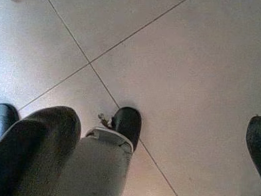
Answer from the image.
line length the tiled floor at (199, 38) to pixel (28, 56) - 388 millimetres
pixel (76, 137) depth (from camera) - 107 millimetres
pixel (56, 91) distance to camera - 625 millimetres
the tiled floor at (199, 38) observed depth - 596 millimetres
